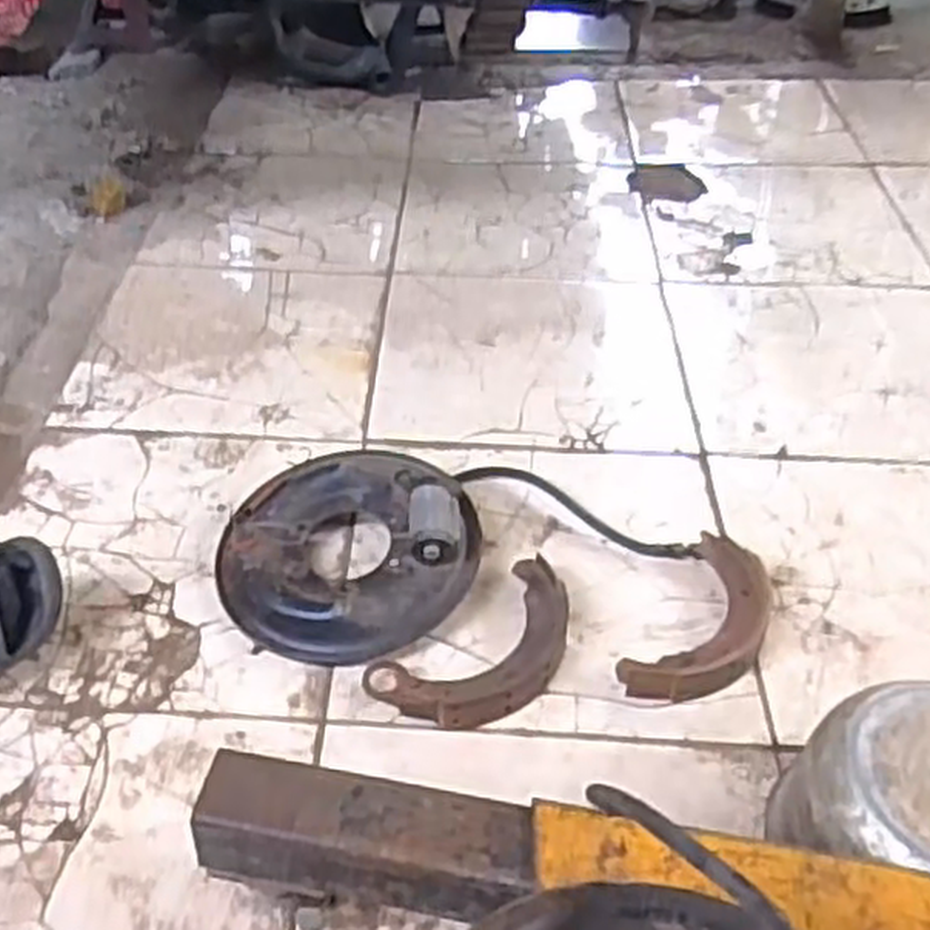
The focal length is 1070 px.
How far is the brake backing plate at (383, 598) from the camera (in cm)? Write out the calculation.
Opposite edges: (214, 559), (480, 558)
True span parallel to the image plane: about 27.8 cm
Span in pixels = sqrt((480 - 214)^2 + (559 - 558)^2) = 266 px
Distance = focal length * true span / span in pixels = 1070 * 27.8 / 266 = 111.8 cm
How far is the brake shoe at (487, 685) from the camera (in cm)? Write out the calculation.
Opposite edges: (371, 697), (553, 570)
True span parallel to the image plane: about 21.4 cm
Span in pixels = sqrt((553 - 371)^2 + (697 - 570)^2) = 222 px
Distance = focal length * true span / span in pixels = 1070 * 21.4 / 222 = 103.1 cm
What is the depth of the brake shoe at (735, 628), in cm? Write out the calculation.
Opposite edges: (740, 545), (638, 699)
True span parallel to the image plane: about 18.2 cm
Span in pixels = sqrt((740 - 638)^2 + (699 - 545)^2) = 185 px
Distance = focal length * true span / span in pixels = 1070 * 18.2 / 185 = 105.3 cm
